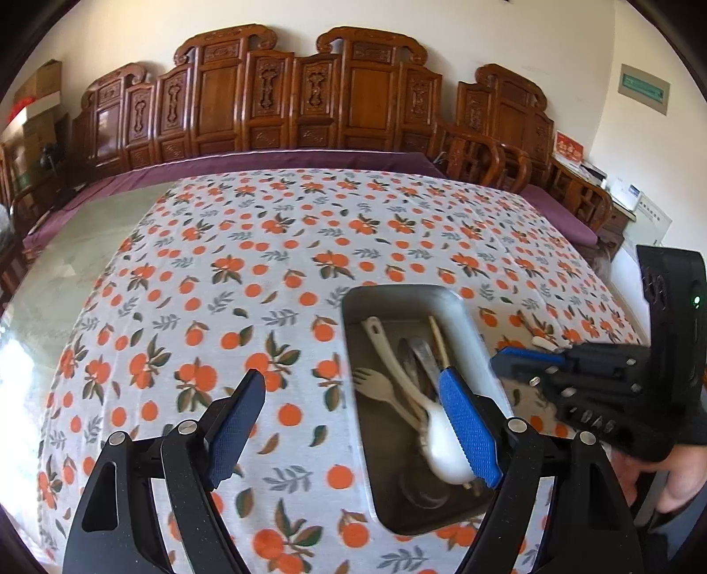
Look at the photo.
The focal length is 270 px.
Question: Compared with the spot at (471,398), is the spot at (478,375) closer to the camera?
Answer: no

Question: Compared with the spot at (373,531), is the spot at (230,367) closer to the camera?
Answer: no

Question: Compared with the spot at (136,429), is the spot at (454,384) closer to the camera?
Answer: yes

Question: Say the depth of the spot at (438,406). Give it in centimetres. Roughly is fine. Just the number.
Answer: 20

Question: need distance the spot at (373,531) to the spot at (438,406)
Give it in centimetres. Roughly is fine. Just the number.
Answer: 11

